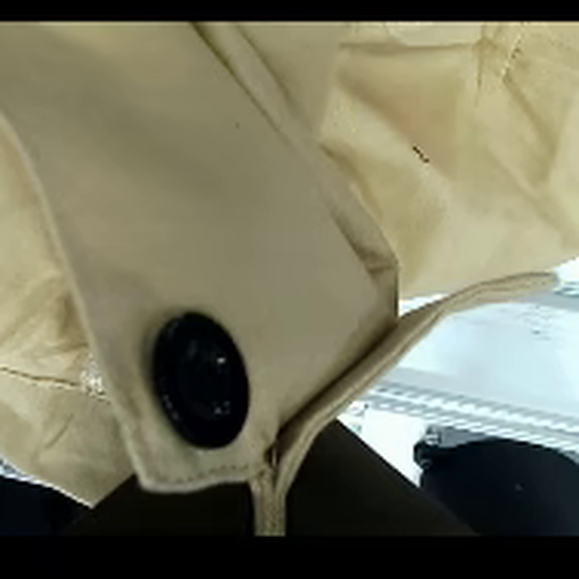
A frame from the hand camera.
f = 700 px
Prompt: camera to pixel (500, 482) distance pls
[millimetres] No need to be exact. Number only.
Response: 383

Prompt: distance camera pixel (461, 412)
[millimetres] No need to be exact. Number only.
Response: 408

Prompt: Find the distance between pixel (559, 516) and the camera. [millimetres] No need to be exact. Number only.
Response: 368

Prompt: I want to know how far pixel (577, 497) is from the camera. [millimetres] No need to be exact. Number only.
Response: 383

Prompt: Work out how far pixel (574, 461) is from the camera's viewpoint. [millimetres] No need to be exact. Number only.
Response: 396

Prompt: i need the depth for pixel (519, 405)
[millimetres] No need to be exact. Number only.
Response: 403

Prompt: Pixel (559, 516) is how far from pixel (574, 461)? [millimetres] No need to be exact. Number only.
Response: 40

